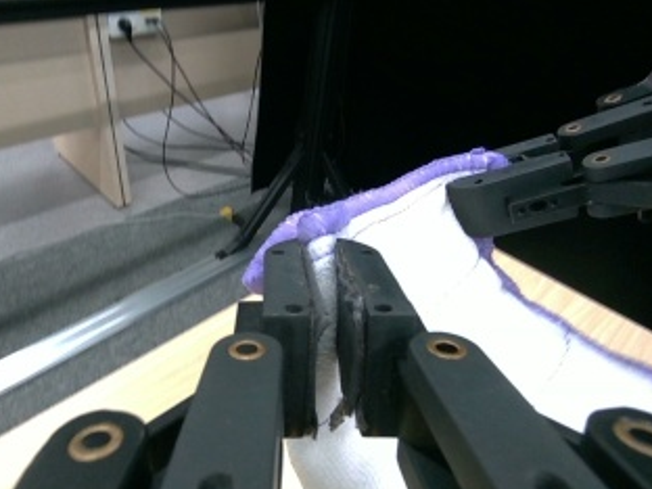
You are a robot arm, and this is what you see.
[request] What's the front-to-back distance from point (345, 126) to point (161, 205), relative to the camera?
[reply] 0.7 feet
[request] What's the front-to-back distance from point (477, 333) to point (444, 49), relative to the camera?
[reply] 3.1 feet
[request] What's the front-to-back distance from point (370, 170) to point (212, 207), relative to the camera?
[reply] 0.8 feet
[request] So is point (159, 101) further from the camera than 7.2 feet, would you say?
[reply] No
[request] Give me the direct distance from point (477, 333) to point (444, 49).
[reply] 3.6 feet
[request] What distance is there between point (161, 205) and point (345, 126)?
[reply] 2.4 feet
